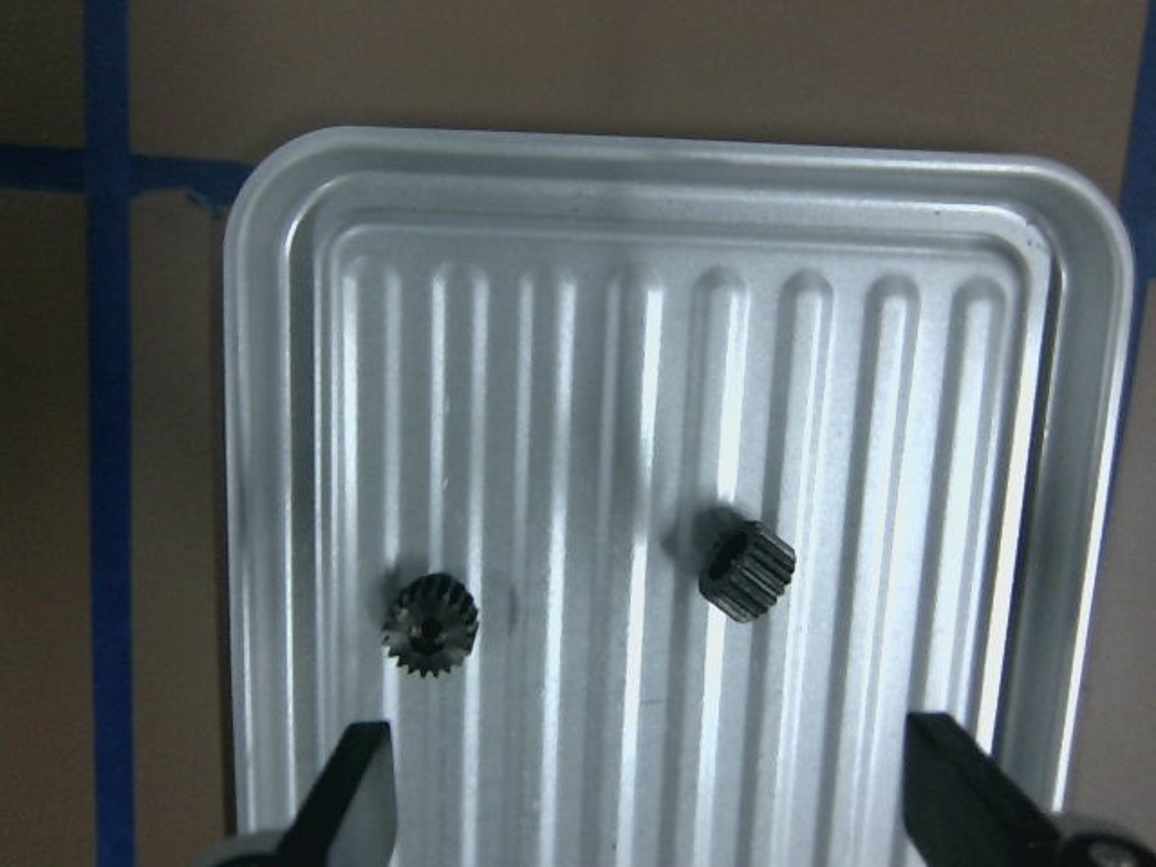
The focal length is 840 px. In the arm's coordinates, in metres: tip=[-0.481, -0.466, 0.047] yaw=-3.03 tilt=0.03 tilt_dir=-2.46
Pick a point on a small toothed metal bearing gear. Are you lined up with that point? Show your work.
Small toothed metal bearing gear: at (745, 578)
Going straight down, the gripper lands at: (625, 648)
Error right in the image ≈ 0.027 m
Error up in the image ≈ 0.021 m
Image right, in the arm's axes = (cos(yaw), sin(yaw)) = (cos(-3.03), sin(-3.03)) = (-0.994, -0.111)
Image up, in the arm's axes = (-sin(yaw), cos(yaw)) = (0.111, -0.994)
Move = error right * image right + error up * image up = 0.027 * (-0.994, -0.111) + 0.021 * (0.111, -0.994) = (-0.025, -0.024) m
New position = tip + move = (-0.481, -0.466) + (-0.025, -0.024) = (-0.506, -0.490) m
Distance to move = sqrt((-0.025)^2 + (-0.024)^2) = 0.035 m
Lined up (within 0.02 m)? 0.035 >= 0.02, so no
